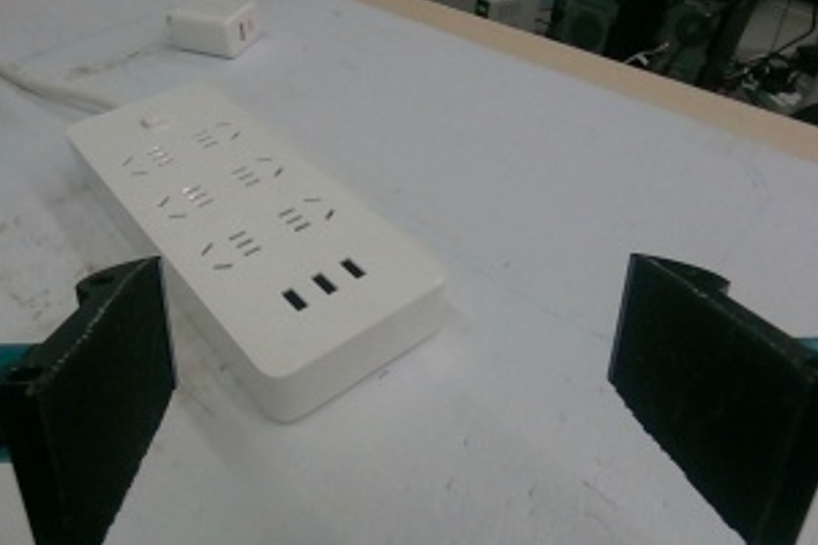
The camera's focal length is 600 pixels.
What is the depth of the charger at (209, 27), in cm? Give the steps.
Physical size ≈ 6.6 cm
Opposite edges: (170, 27), (260, 27)
Size in pixels = 260 - 170 = 90 px
Distance from the camera = focal length · physical size / size in pixels = 600 · 6.6 / 90 = 44.0 cm
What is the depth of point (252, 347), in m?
0.21
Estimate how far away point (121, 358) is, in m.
0.09
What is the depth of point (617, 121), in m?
0.36
